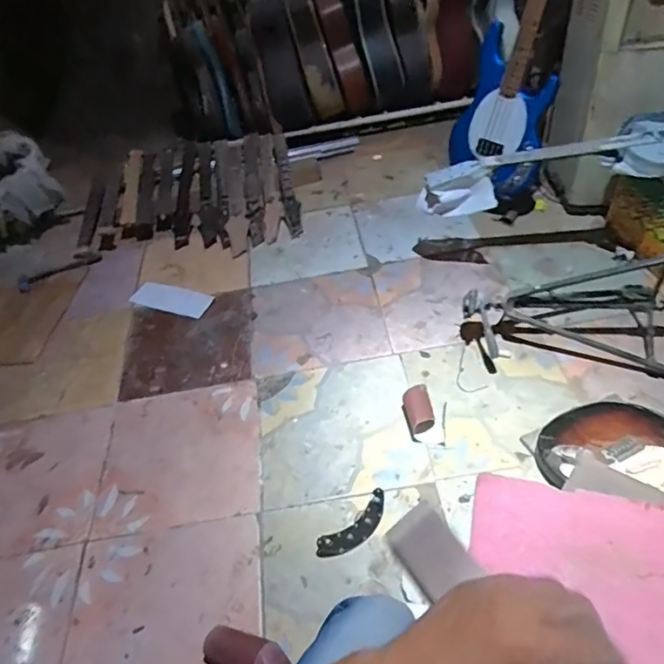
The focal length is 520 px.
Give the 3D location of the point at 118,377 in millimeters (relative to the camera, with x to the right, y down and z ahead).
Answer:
(-616, 132, 1511)

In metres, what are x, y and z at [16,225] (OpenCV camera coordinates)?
(-1.166, -0.395, 1.942)

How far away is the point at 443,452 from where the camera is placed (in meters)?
1.23

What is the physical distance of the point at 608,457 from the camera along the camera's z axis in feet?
3.65

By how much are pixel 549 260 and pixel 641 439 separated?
2.089ft

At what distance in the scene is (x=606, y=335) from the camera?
1.40 m

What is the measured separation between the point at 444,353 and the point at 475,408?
182 mm

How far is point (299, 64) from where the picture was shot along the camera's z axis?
6.932 ft

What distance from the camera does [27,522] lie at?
1.22 meters

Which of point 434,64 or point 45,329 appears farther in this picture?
point 434,64

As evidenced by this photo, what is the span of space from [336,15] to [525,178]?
1.00 metres

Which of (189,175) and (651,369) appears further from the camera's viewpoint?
(189,175)

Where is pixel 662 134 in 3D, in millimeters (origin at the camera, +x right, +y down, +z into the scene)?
(866, -517, 1373)

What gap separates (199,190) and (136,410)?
101.3 cm

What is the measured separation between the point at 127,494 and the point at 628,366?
1276 millimetres

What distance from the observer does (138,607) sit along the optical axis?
1.07 metres

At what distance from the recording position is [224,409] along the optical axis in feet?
4.57

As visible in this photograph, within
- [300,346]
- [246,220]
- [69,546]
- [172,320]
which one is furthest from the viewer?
[246,220]

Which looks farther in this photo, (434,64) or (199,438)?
(434,64)

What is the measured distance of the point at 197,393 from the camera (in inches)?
56.53

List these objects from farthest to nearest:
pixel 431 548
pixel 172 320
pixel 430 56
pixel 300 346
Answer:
pixel 430 56
pixel 172 320
pixel 300 346
pixel 431 548

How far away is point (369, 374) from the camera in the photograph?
1409 millimetres

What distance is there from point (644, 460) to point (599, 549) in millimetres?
548
